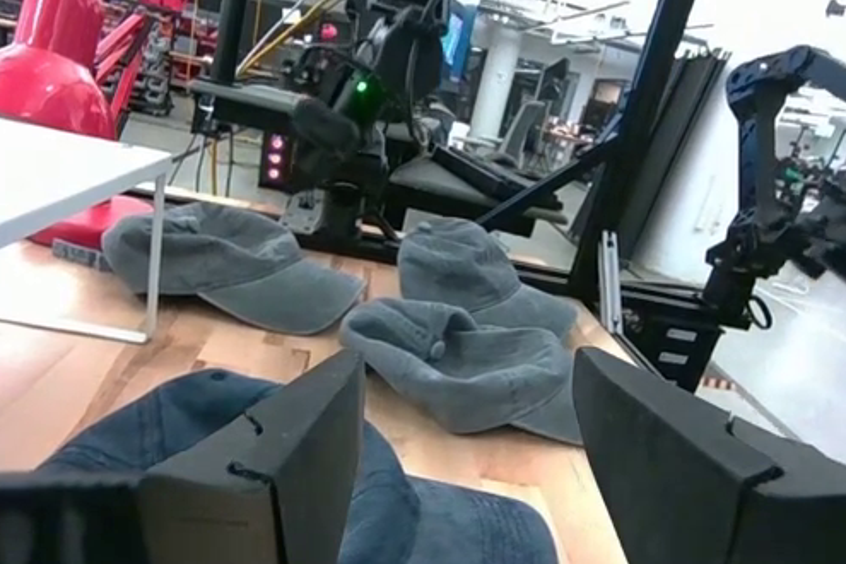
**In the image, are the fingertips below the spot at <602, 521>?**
no

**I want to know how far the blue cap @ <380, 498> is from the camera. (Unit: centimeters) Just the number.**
27.3

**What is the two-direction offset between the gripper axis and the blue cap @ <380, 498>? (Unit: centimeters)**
left: 3.0, then down: 14.2

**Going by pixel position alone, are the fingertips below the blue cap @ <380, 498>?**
no

